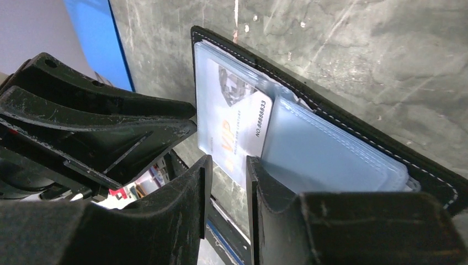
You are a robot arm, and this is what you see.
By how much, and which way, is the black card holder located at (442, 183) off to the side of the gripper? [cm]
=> right by 7.3 cm
